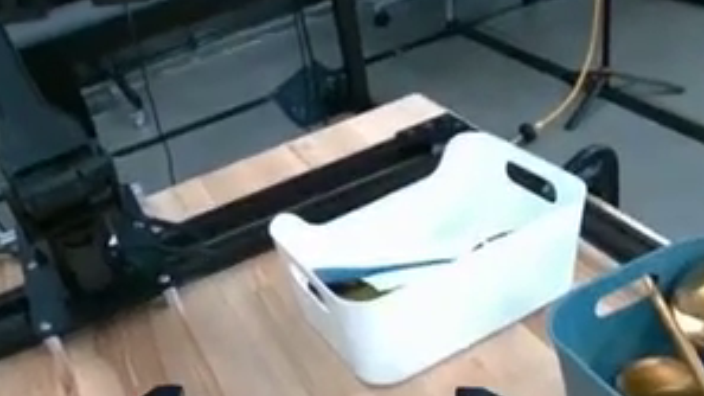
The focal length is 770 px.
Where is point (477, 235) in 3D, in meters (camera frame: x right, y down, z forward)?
(0.098, 0.032, 0.631)

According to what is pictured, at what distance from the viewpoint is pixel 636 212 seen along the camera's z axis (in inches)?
81.31

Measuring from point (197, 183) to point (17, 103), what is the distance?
0.829 feet

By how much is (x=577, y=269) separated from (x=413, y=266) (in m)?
0.121

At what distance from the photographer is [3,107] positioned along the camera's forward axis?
0.579m

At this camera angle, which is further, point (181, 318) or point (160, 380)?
point (181, 318)

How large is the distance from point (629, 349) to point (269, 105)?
8.717 ft

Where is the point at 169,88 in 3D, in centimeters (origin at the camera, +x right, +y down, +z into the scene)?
(-81.2, -47.8, 339.3)

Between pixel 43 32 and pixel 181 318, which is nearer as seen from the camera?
pixel 181 318

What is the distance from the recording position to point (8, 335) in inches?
24.02

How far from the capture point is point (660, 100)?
255.1 cm

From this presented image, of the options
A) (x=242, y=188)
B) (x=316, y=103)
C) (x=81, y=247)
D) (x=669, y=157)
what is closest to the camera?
(x=81, y=247)

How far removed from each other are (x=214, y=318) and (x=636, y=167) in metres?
1.859

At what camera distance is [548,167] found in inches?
22.63

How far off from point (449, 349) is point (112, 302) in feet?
0.947

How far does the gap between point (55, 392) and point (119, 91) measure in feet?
10.018

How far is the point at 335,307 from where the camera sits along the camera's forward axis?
0.498 m

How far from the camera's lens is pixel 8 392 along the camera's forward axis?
0.574m

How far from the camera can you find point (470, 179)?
0.631 m

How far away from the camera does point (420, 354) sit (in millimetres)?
518

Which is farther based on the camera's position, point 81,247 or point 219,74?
point 219,74

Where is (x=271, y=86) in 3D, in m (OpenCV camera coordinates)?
(-0.338, -0.448, 3.185)

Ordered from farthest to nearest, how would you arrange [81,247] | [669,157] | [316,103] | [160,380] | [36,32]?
1. [316,103]
2. [669,157]
3. [36,32]
4. [81,247]
5. [160,380]
